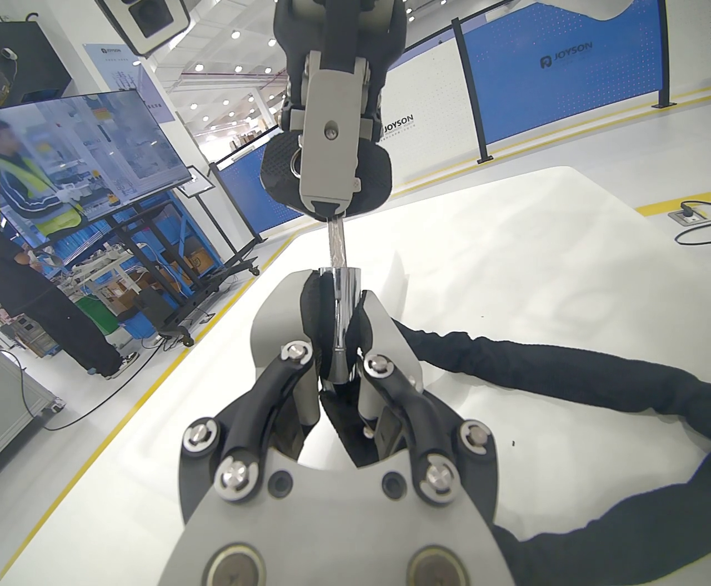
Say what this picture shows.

A robot gripper holds a shiny metal piece over a white table while another gripper meets it from above, in a bright industrial space with a large screen and blue and white partitions behind.

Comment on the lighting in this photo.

The scene is brightly lit, with the white tabletop looking washed out in places.

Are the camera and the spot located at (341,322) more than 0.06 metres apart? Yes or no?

Yes

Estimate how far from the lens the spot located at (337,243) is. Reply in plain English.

From the lens, the spot located at (337,243) is about 0.116 metres away.

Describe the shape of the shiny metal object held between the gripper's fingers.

It is a slender, roughly cylindrical piece.

